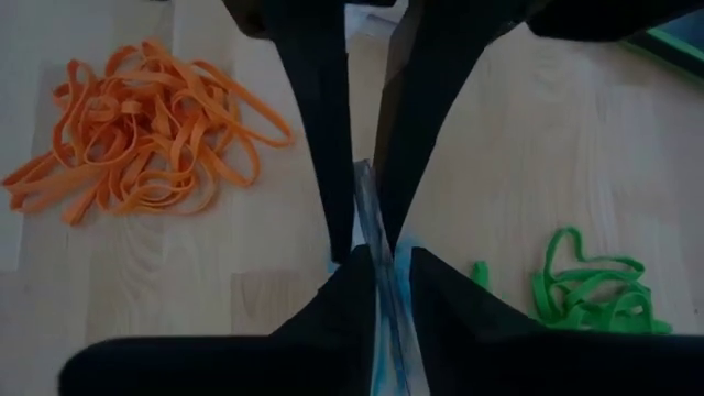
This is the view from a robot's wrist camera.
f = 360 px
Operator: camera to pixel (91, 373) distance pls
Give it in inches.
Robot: I'd say 1.4 inches.
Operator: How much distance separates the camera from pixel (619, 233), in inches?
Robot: That's 9.5 inches.
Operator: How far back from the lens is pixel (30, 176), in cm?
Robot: Somewhere near 22.1 centimeters.
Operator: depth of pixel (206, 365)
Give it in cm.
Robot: Around 3.5 centimeters.
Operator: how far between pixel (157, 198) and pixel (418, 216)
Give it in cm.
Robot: Estimated: 16.7 centimeters.
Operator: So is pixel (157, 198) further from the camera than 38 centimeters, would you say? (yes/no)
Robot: no
